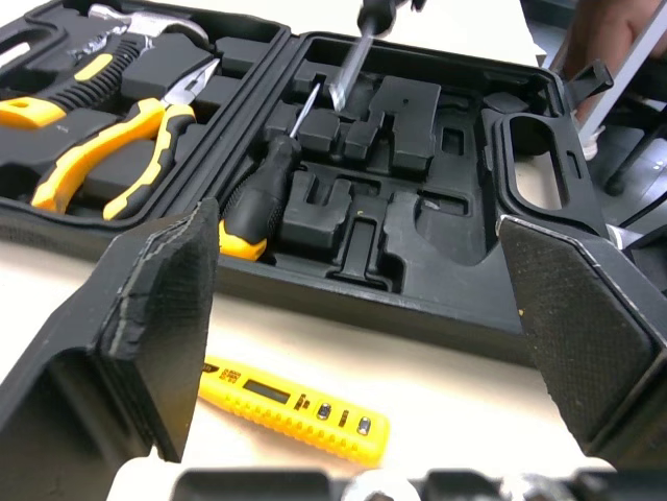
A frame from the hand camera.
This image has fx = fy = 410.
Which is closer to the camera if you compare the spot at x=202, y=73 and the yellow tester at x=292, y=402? the yellow tester at x=292, y=402
